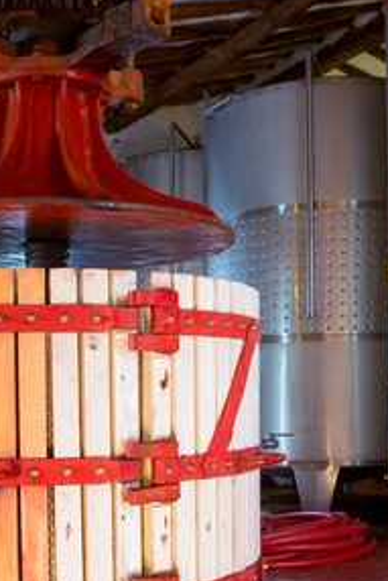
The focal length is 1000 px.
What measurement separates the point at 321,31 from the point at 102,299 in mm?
7288

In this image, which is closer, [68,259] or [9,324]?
[9,324]

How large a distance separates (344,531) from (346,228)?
7.94ft

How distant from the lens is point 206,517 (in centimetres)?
270

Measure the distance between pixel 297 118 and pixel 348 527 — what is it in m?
3.17

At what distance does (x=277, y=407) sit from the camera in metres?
7.37

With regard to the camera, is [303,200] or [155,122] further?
[155,122]

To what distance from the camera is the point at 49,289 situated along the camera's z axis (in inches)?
98.4

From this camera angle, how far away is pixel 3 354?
2462 millimetres

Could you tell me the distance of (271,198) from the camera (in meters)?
7.66

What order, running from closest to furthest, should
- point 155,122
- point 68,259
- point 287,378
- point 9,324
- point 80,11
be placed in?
point 9,324 → point 80,11 → point 68,259 → point 287,378 → point 155,122

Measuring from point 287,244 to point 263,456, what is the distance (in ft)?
15.0

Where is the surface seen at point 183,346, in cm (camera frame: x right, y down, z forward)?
(-3, 15, 264)

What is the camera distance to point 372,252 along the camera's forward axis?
7358mm

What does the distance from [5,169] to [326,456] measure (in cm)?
454

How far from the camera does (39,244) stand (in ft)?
11.0

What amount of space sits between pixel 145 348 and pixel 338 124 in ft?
17.3

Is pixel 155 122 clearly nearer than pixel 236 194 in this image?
No

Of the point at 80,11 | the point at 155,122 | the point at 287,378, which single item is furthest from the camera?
the point at 155,122

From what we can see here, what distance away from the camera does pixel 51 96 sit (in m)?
3.27

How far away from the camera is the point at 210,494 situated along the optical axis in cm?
272

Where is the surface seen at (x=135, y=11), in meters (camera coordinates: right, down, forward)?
(-0.16, -0.76, 2.70)

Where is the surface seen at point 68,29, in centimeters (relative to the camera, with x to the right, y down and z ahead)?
(-40, -82, 313)
